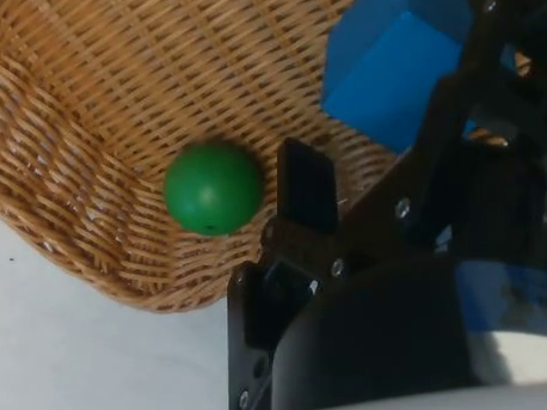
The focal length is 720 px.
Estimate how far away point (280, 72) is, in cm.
31.4
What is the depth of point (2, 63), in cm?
32.4
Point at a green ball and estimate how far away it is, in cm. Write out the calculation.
Position in the image: (213, 188)
Opposite edges: (164, 187), (264, 187)
Size in pixels = 264 - 164 = 100 px
Physical size ~ 4.5 cm
Distance from the camera = focal length * physical size / size in pixels = 720 * 4.5 / 100 = 32.4 cm
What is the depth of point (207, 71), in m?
0.319
